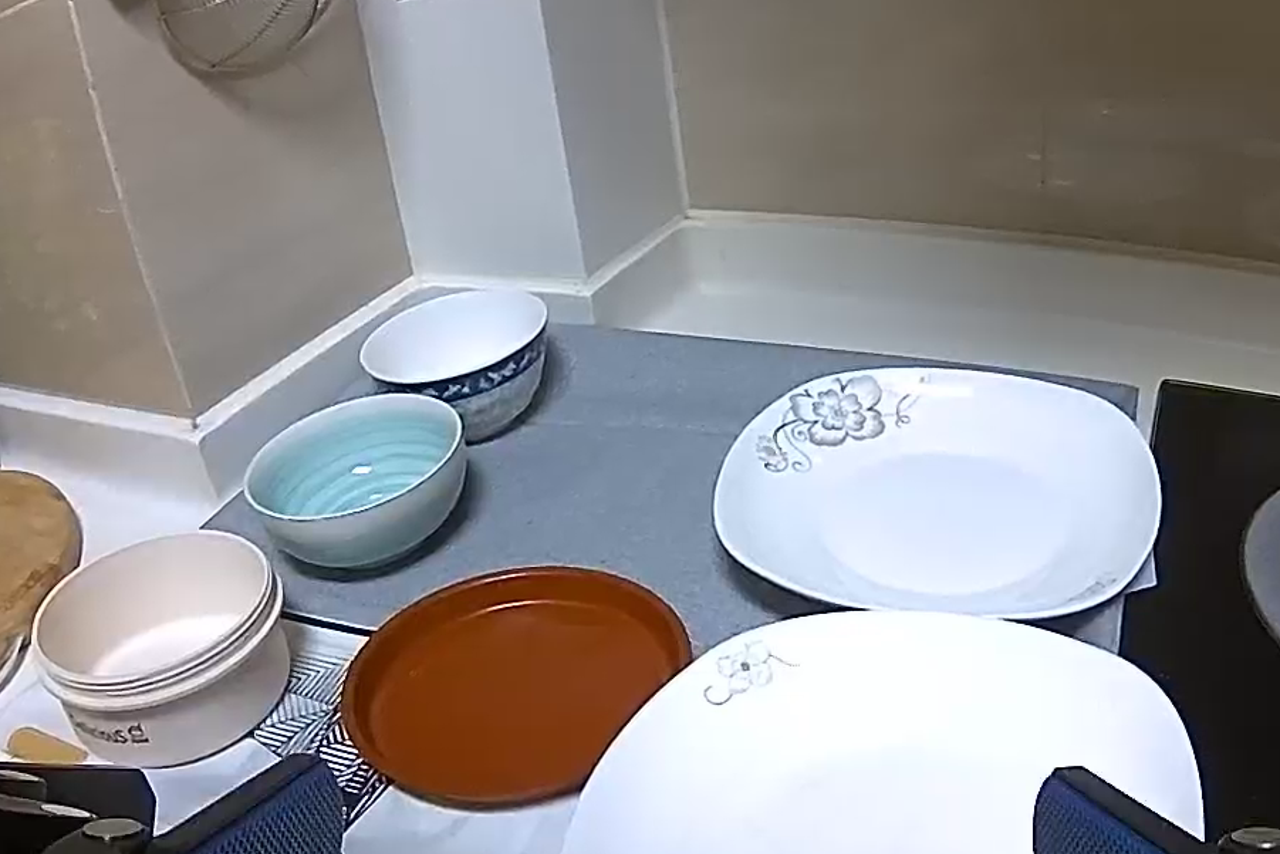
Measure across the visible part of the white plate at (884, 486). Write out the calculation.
Real span ~ 20.9 cm
Opposite edges: (719, 476), (1160, 505)
Apparent span = sqrt((1160 - 719)**2 + (505 - 476)**2) = 442 px
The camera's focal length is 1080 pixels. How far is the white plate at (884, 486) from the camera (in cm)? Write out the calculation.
Depth = focal length * real span / apparent span = 1080 * 20.9 / 442 = 51.1 cm
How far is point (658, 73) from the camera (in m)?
0.717
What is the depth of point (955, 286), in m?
0.701
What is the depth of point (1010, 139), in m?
0.647
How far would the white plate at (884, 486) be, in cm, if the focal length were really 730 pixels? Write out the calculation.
Depth = focal length * real span / apparent span = 730 * 20.9 / 442 = 34.5 cm
